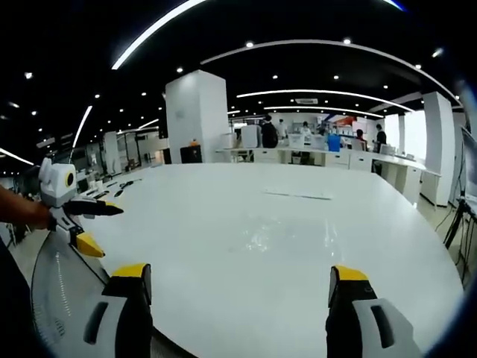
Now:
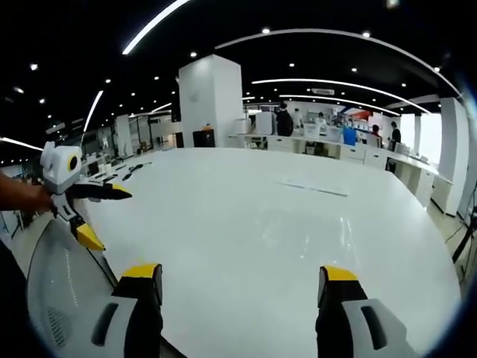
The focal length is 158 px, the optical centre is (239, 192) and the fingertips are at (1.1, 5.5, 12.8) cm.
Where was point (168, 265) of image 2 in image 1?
[159, 273]
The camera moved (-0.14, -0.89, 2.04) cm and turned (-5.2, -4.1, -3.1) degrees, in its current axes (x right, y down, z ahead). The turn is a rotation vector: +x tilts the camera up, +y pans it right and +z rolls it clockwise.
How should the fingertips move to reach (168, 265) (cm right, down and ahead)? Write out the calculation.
Match in image 1: (159, 273)
Lens distortion: too large to triangulate
Depth by eye: about 26.0 cm
Right of the camera: about -13.9 cm
Down from the camera: about 14.2 cm
Offset = (right, down, depth) - fingertips = (-13.9, 14.2, 26.0) - (1.1, 5.5, 12.8) = (-15.0, 8.7, 13.2) cm
If I closed now, would that point be between the fingertips? no
